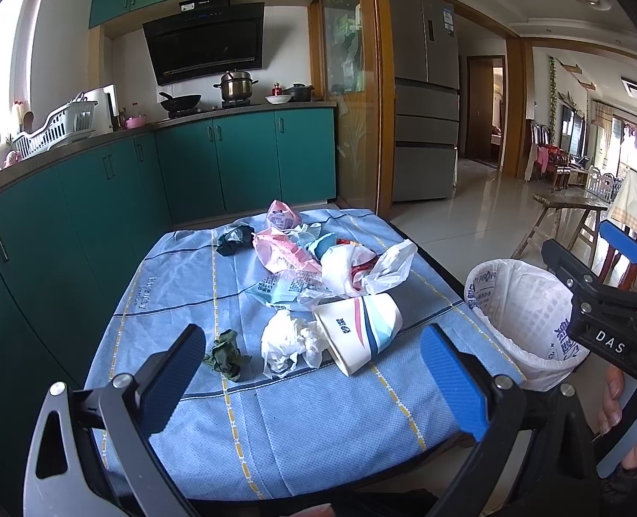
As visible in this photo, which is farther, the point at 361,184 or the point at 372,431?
the point at 361,184

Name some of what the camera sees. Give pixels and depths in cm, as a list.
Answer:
- blue checked tablecloth (280, 441): 19.5 cm
- crumpled white tissue (286, 344): 25.5 cm

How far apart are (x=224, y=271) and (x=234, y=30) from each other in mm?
1970

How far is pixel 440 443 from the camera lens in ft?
0.622

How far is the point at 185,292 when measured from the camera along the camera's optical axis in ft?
1.263

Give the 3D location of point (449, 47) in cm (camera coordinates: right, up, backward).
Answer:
(104.2, 164.0, -138.5)

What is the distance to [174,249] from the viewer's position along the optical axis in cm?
48.5

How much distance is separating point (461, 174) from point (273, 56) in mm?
2652

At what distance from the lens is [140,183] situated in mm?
1174

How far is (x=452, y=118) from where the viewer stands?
1.723 metres

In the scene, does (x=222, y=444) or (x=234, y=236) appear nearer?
(x=222, y=444)

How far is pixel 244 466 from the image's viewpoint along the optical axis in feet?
0.561

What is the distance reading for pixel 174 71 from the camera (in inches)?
57.84

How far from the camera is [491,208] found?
2.006m

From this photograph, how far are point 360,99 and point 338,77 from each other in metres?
0.414

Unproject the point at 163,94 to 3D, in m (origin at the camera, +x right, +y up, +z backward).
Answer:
(-1.032, 1.095, -1.294)

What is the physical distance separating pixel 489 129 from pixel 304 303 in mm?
5592

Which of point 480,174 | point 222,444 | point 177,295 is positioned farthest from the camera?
point 480,174
